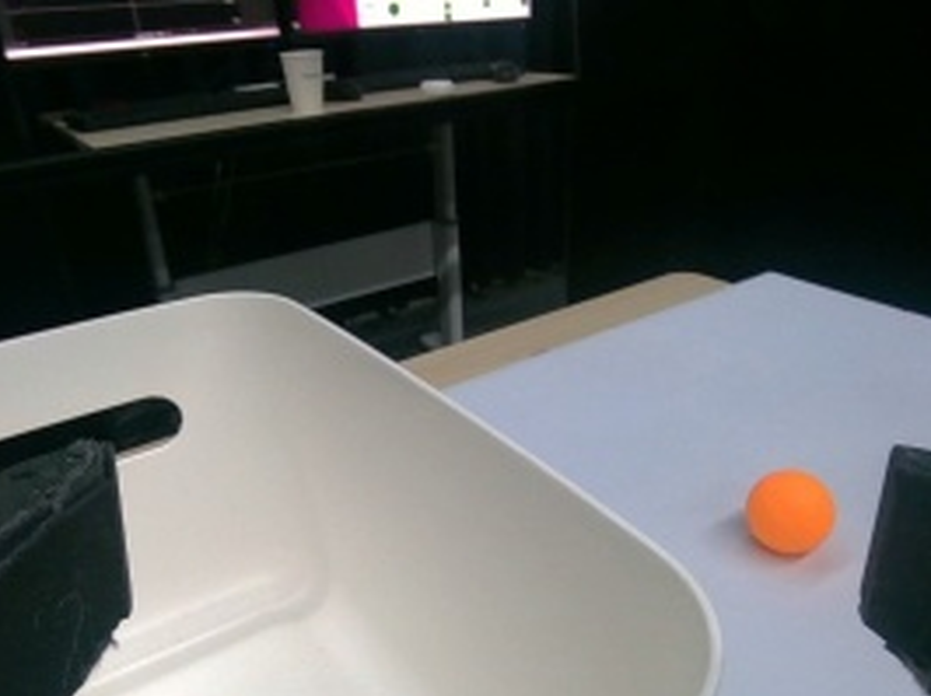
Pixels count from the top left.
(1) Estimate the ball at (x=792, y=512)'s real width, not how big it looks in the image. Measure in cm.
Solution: 4 centimeters
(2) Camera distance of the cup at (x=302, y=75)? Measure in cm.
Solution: 149 centimeters
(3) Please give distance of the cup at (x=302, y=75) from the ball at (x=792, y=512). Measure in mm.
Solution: 1405 millimeters
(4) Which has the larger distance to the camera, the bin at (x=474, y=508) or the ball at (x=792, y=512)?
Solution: the ball
